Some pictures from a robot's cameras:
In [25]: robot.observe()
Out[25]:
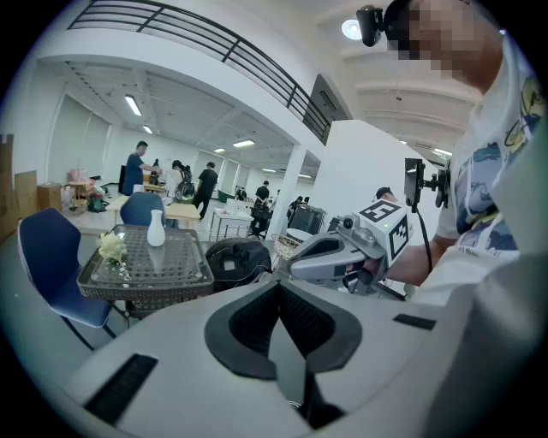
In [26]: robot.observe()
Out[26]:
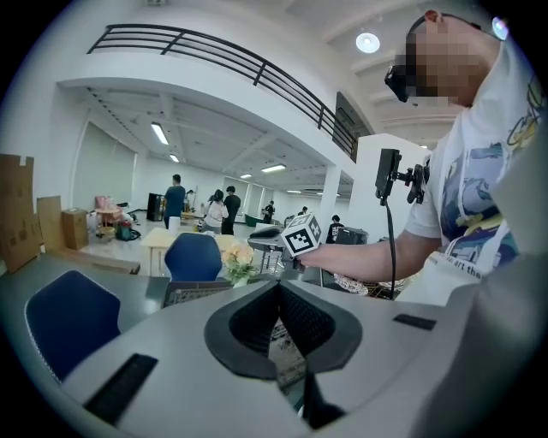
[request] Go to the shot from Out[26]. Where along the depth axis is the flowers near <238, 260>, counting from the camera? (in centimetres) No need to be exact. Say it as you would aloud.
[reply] forty-six centimetres
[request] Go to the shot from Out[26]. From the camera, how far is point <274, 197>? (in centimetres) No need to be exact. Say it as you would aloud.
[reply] five hundred ninety-three centimetres
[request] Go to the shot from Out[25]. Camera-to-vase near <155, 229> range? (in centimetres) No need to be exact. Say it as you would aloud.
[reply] fifty-eight centimetres
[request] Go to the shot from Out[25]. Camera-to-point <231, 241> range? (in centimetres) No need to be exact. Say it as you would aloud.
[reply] one hundred eight centimetres
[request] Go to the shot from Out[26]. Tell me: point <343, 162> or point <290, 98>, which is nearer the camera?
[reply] point <290, 98>
